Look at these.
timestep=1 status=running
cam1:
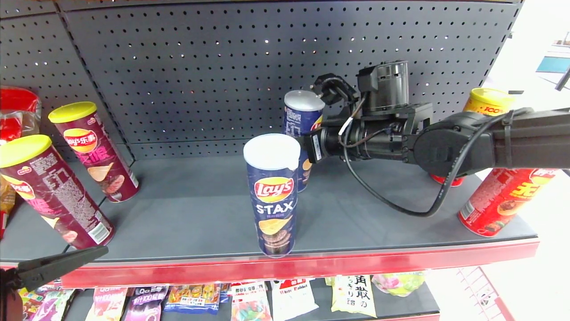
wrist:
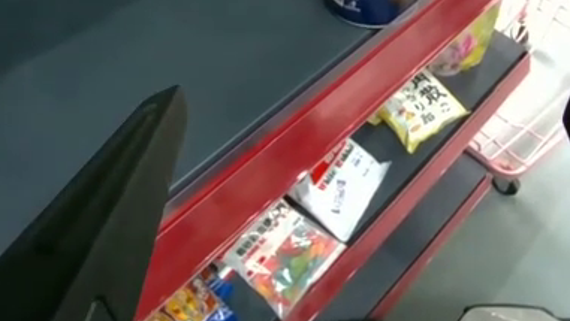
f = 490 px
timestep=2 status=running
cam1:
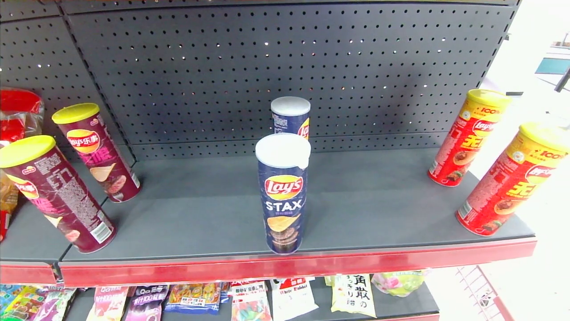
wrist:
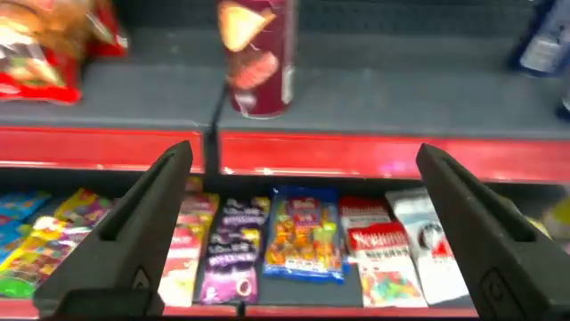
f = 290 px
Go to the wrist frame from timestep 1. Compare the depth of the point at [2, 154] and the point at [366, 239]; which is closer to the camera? point at [2, 154]
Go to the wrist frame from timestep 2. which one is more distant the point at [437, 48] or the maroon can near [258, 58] point at [437, 48]
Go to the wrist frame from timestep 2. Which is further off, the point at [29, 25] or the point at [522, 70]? point at [522, 70]
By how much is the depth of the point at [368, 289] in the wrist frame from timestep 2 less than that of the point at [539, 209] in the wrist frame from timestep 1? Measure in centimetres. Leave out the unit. 67.5
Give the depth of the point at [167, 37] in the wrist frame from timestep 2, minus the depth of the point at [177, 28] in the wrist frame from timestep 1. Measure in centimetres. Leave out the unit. 12.2
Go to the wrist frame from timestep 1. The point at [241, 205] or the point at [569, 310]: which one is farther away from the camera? point at [569, 310]
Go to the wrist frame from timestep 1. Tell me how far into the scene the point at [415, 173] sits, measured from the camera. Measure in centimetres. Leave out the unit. 72.9
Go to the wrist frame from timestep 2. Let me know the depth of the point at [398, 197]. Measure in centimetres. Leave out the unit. 70.2
